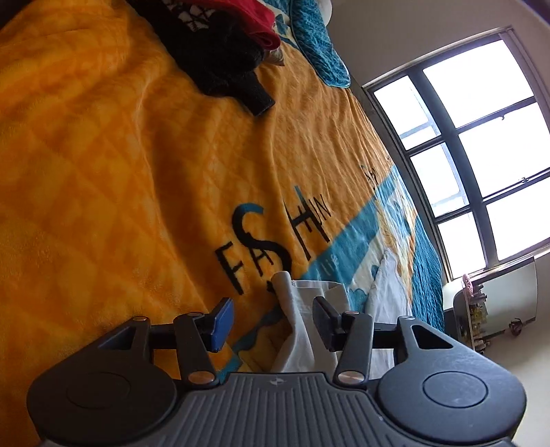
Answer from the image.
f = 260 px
Query: Is the separation between the surface at (x=413, y=154) and the camera under 100 cm?
Result: no
Query: Check: the surface at (x=267, y=335) nearer than 47 cm to camera?
Result: yes
Query: How far does the camera sit from the surface at (x=318, y=437) (cm)? No need to be exact.
Result: 4 cm
Query: What's the extra depth of the surface at (x=250, y=58) beyond the surface at (x=151, y=117) (cm)? No need to be exact.
Result: 10 cm
